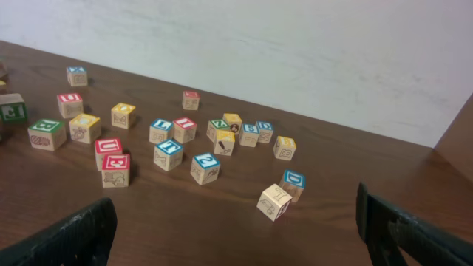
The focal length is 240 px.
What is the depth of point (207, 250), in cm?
25.9
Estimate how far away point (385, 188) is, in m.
0.443
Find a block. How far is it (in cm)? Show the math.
Pixel: (275, 199)
Opposite edges: (263, 213), (283, 190)
Apparent size = sqrt((283 - 263)^2 + (213 - 190)^2) = 30 px
Real size: about 4.0 cm
Depth = focal length * real size / apparent size = 240 * 4.0 / 30 = 32.0 cm
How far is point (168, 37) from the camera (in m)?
0.564
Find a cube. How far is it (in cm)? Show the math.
Pixel: (205, 163)
Opposite edges: (190, 173), (220, 163)
Apparent size = sqrt((220 - 190)^2 + (173 - 163)^2) = 32 px
Real size: about 4.6 cm
Depth = focal length * real size / apparent size = 240 * 4.6 / 32 = 34.5 cm
